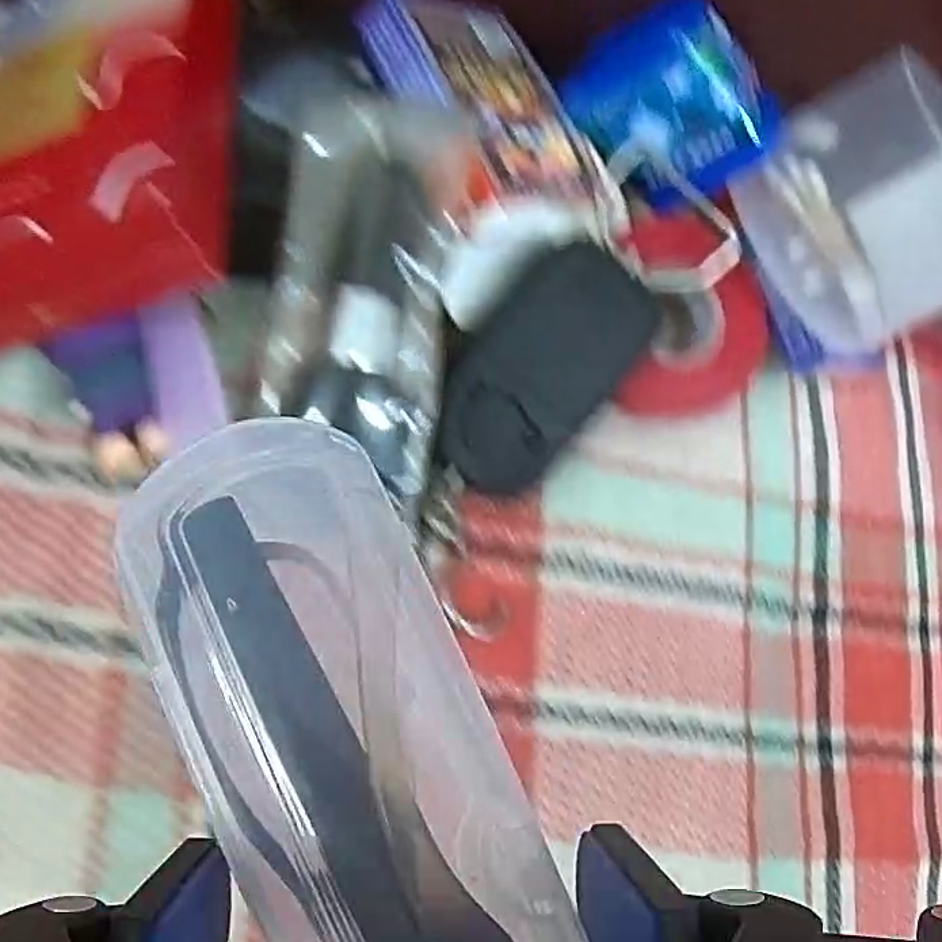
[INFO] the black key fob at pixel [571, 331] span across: 45 mm
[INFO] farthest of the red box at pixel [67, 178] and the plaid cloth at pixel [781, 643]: The plaid cloth
